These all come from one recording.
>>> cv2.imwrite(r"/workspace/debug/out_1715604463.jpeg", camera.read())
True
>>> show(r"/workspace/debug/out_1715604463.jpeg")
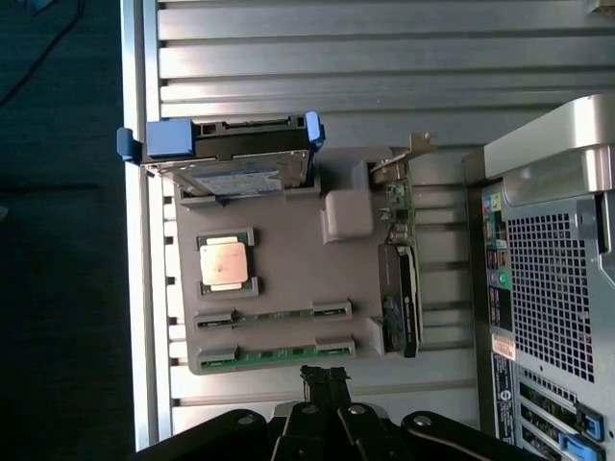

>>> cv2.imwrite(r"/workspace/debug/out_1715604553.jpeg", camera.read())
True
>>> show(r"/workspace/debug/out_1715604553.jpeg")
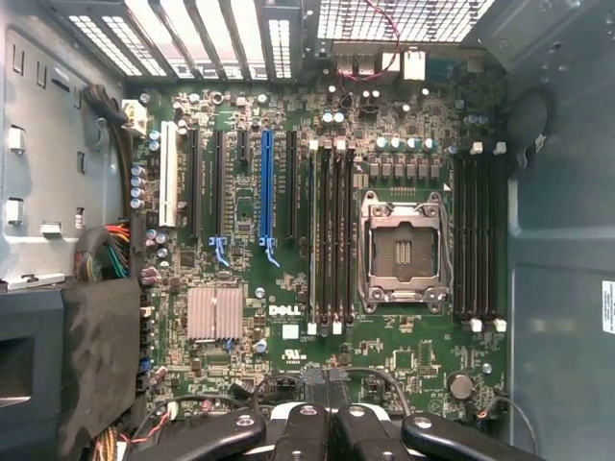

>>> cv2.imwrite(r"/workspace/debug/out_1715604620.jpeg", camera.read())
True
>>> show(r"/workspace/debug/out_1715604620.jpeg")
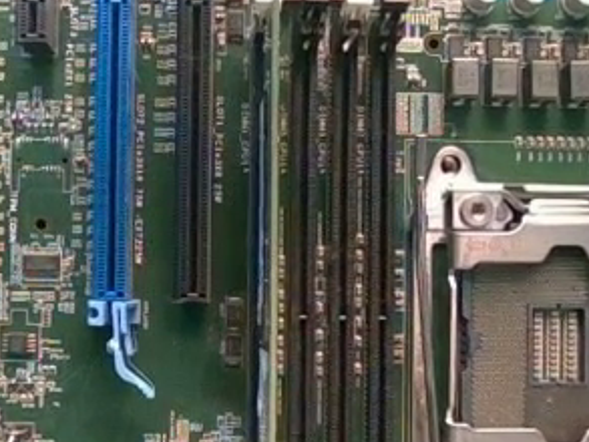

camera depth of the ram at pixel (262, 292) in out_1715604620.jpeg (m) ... 0.20
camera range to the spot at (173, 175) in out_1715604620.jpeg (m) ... 0.21
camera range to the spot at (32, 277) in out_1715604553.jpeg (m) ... 0.21
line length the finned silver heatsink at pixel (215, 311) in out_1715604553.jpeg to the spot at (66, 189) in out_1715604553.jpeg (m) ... 0.14
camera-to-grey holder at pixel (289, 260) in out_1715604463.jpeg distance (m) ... 0.37
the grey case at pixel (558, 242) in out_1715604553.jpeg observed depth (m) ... 0.27
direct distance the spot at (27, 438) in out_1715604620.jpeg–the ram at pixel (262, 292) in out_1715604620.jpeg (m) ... 0.07
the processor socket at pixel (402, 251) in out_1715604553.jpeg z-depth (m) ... 0.32
